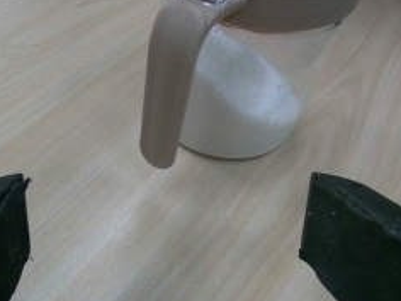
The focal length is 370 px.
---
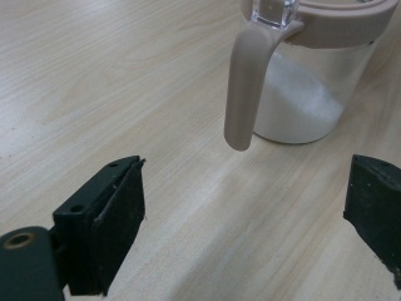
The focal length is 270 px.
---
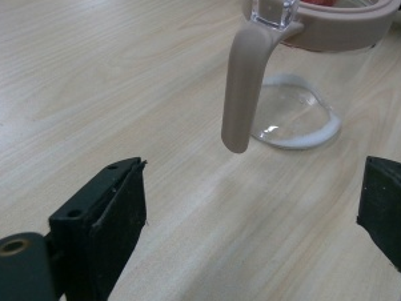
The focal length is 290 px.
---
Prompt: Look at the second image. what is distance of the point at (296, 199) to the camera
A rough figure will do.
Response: 163 millimeters or so.

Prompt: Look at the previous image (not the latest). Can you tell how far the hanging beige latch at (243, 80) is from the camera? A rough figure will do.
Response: Approximately 123 millimeters.

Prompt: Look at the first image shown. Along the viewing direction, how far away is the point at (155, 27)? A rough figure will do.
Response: Roughly 122 millimeters.

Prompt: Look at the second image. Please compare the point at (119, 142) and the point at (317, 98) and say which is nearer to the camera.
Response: The point at (317, 98) is closest.

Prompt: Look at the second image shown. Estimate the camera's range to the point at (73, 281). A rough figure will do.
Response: Estimated at 72 millimeters.

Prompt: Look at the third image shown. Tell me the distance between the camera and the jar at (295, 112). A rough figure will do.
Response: The camera is 170 millimeters from the jar at (295, 112).

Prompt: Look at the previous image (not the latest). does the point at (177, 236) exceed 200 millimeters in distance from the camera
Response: No.

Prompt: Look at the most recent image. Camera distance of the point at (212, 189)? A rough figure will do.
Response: The camera is 176 millimeters from the point at (212, 189).

